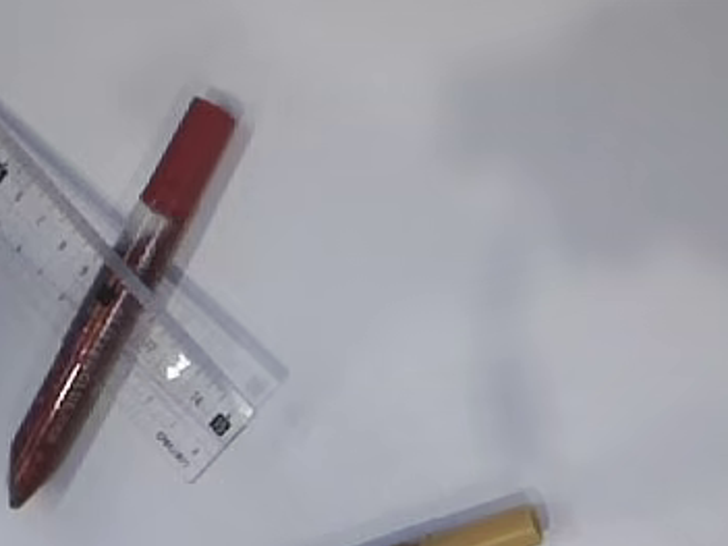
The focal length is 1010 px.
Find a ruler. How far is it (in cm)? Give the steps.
Location: (193, 378)
Endpoints: (18, 284), (102, 200)
Size in the image = sqrt((102 - 18)^2 + (284 - 200)^2) = 119 px
Physical size: about 3.6 cm
Depth = focal length * physical size / size in the image = 1010 * 3.6 / 119 = 30.6 cm
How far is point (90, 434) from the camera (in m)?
0.308
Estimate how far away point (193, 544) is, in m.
0.305
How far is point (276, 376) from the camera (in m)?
0.295
